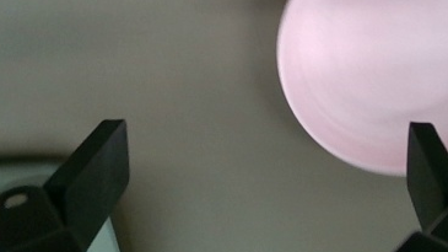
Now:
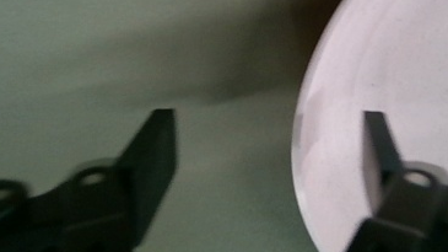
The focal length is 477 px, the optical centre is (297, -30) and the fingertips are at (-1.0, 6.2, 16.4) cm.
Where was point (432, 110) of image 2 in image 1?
[359, 38]
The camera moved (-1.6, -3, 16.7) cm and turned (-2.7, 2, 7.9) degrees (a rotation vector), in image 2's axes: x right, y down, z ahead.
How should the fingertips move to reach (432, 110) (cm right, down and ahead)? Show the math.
Same point in image 1: (359, 38)
Lens distortion: small
Without the rotation = (359, 38) rotated by (2.7, -2, -7.9) degrees = (349, 7)
Shift in y = 7 - 110 = -103 px
Pixels from centre = 7 - (-30) = 37 px
Depth = (focal length * move down - pixels from centre * move ahead) / shift = (477 * (-3) - 37 * 16.7) / (-103) = (-1431 - 617.9) / (-103) = -2048.9 / (-103) = 19.9 cm
Right of the camera = (x - centre x) * depth / focal length = (432 - 297) * 19.9 / 477 = 5.6 cm
Down from the camera = (y - centre y) * depth / focal length = (110 - (-30)) * 19.9 / 477 = 5.8 cm
Offset = (right, down, depth) - fingertips = (5.6, 5.8, 19.9) - (-1.0, 6.2, 16.4) = (6.6, -0.4, 3.5) cm
Between the fingers? no
